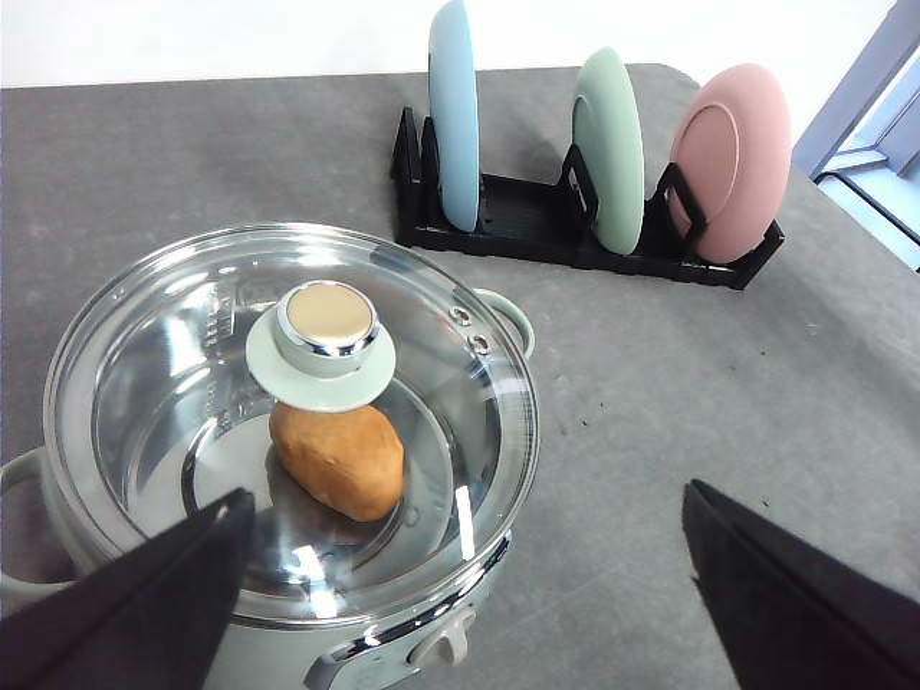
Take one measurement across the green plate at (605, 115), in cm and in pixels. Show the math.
Actual size ≈ 19.4 cm
Edge pixels: (593, 55), (626, 254)
Size in the image = √((626 - 593)² + (254 - 55)²) = 202 px
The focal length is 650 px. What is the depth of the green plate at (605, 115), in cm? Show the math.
Depth = focal length × actual size / size in the image = 650 × 19.4 / 202 = 62.4 cm
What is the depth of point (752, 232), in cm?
65.9
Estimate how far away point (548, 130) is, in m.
0.878
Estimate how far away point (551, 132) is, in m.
0.874
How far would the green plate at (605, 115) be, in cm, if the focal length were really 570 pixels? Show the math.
Depth = focal length × actual size / size in the image = 570 × 19.4 / 202 = 54.7 cm
